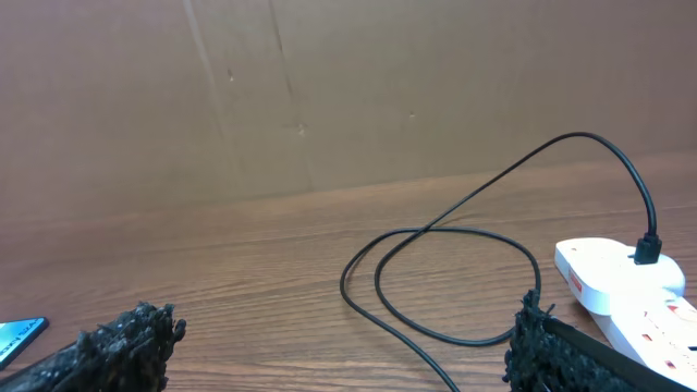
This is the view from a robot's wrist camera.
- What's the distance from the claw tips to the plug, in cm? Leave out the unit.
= 28.6
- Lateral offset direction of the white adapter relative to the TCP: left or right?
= right
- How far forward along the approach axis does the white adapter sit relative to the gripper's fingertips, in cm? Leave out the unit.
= 13.9
